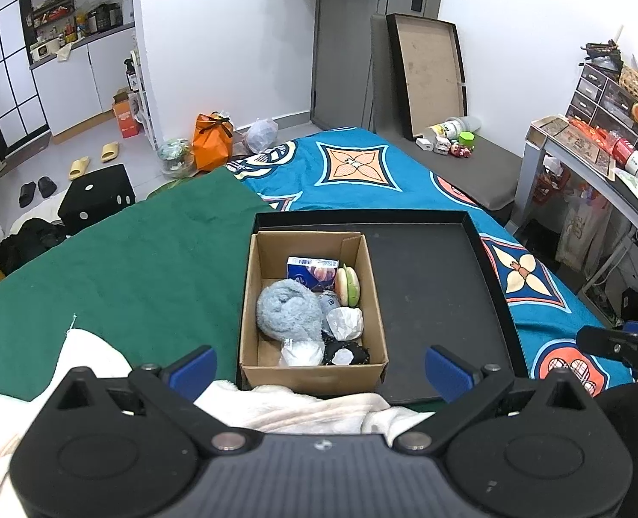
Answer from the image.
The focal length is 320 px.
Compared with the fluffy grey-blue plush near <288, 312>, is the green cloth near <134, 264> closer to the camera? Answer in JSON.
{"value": false}
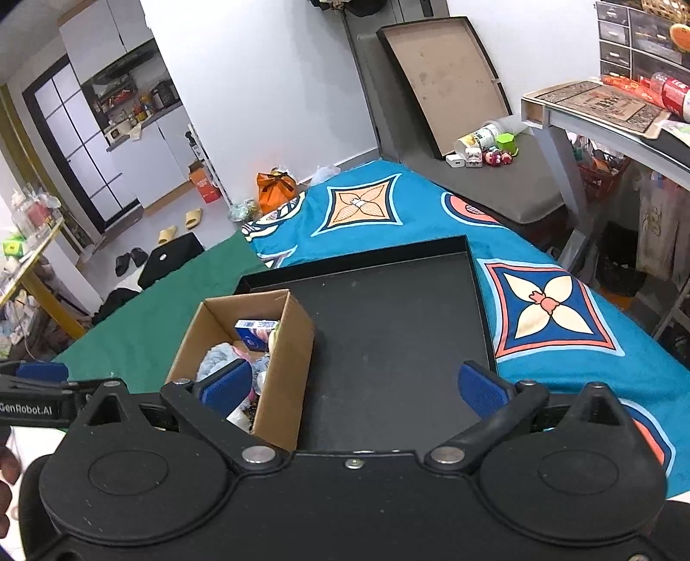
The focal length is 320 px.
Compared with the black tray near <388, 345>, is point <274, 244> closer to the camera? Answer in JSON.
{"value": false}
